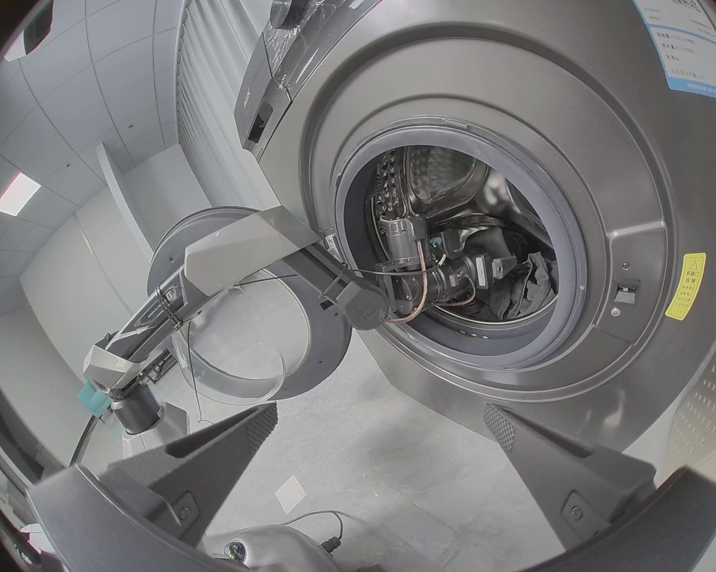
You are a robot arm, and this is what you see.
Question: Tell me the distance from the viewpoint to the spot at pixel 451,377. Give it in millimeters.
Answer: 349

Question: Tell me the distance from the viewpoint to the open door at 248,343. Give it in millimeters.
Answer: 434

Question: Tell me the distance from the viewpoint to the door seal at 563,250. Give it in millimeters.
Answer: 120

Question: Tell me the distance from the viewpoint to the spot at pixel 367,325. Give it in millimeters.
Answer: 271

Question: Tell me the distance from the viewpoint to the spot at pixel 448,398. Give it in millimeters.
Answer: 411

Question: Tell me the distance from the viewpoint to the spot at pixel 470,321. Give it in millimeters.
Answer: 346

